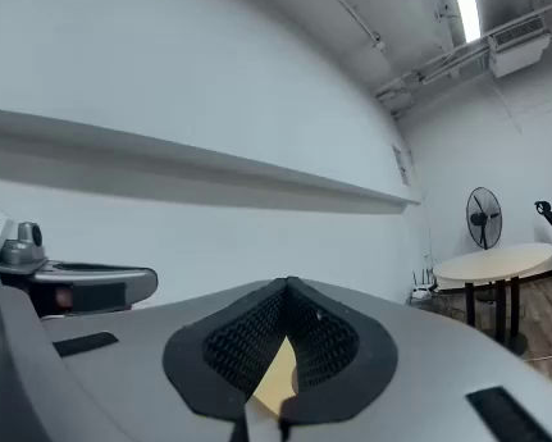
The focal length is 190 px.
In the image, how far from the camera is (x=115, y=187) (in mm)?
509

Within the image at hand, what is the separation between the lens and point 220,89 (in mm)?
644

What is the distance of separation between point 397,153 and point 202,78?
8.318ft

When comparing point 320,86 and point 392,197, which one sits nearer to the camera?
point 320,86

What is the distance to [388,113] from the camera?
98.56 inches

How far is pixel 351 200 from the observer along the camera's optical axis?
4.706 ft

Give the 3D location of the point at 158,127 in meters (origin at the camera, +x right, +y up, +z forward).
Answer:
(-0.359, 0.267, 0.484)

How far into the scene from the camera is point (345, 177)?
1119 millimetres

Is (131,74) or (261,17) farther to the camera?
(261,17)

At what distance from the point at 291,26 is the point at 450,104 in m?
2.770

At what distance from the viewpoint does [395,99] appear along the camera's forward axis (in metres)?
2.297

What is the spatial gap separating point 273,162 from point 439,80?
10.828 ft

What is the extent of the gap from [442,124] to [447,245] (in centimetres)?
184.5

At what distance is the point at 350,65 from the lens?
5.646ft

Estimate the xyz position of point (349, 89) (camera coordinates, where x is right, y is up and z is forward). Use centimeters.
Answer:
(74.0, 129.7, 156.9)

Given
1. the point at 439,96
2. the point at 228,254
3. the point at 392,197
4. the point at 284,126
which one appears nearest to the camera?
the point at 228,254

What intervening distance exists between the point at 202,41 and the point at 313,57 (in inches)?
42.18

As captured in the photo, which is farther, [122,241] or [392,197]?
[392,197]

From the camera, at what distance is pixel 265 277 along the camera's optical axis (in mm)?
852

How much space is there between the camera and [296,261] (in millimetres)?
980

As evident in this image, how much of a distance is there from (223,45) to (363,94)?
188.0cm

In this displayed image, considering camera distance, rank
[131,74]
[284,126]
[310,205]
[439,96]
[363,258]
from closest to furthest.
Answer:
[131,74] → [284,126] → [310,205] → [363,258] → [439,96]

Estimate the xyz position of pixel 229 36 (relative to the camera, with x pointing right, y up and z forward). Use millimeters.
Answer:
(-251, 931, 703)
